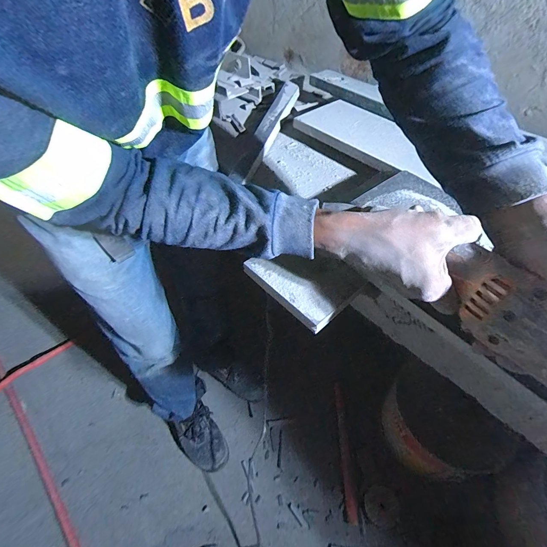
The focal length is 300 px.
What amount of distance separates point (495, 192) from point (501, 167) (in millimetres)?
21

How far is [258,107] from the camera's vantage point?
74.8cm

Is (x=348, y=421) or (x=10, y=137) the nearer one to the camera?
(x=10, y=137)

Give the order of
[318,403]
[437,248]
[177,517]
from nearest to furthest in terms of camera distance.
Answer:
[437,248], [177,517], [318,403]

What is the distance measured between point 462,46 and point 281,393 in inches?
39.39

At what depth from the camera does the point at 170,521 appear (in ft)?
2.72

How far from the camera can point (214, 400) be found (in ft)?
3.24

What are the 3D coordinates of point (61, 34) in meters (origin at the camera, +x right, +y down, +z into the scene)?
(-0.123, -0.139, 0.177)

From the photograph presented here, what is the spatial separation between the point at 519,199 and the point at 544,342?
0.375 ft

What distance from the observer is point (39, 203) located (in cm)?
26.7

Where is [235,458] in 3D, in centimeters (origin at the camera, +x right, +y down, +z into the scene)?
(-11.6, 56.0, 91.9)

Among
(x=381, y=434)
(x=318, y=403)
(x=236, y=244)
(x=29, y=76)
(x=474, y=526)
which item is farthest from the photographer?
(x=318, y=403)

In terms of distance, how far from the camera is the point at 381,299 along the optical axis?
446mm

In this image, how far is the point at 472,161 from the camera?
0.891ft

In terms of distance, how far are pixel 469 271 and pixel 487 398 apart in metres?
0.25

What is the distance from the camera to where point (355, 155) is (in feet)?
1.77

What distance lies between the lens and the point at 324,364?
1085 millimetres

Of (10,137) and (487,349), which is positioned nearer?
(10,137)

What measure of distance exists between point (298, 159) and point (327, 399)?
31.15 inches

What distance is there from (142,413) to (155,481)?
227 mm

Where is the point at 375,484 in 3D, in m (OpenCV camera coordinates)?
(0.292, 0.602, 0.866)

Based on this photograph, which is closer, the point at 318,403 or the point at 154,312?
the point at 154,312

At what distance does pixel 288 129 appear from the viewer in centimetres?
68.4
